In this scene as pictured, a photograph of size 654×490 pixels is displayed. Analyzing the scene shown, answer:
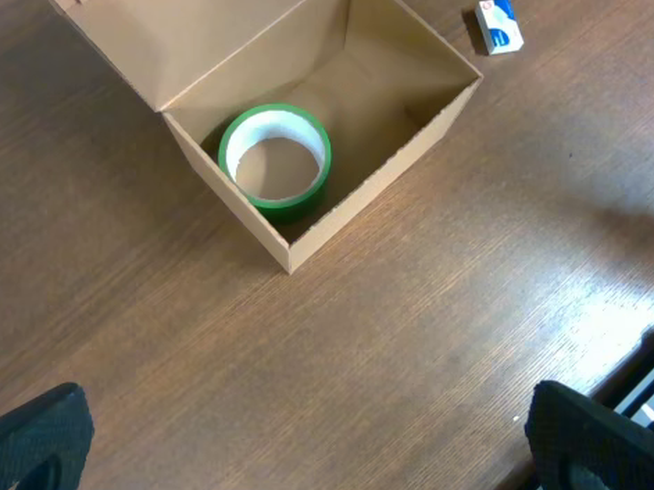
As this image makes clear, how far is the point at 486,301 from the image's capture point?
0.395 meters

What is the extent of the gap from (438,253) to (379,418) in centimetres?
14.9

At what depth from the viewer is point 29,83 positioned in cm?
41.4

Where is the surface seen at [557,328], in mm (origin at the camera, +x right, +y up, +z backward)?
(200, -72, -394)

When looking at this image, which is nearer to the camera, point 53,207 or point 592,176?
point 53,207

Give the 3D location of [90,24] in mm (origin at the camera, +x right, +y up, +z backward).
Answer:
(-180, 168, -335)

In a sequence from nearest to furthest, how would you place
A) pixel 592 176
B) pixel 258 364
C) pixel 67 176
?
1. pixel 258 364
2. pixel 67 176
3. pixel 592 176

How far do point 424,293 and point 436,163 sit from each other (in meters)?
0.122

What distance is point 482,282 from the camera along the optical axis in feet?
1.308

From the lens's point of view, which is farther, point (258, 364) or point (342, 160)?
point (342, 160)

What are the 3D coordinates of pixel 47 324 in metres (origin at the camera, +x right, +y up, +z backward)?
(-0.234, -0.066, -0.370)

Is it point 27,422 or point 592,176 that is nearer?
point 27,422

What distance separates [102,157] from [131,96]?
6.5 cm

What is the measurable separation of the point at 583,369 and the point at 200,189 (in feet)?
1.207

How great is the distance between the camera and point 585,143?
0.432 metres

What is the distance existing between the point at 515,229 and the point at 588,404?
0.355m

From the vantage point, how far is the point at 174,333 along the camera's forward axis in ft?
1.228

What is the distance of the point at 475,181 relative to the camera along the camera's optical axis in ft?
1.373

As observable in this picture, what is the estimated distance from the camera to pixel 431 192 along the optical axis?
0.414m

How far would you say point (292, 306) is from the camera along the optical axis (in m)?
0.385

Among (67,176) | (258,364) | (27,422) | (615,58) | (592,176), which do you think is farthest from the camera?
(615,58)

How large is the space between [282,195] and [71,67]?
0.785ft

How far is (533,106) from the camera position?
0.438 metres
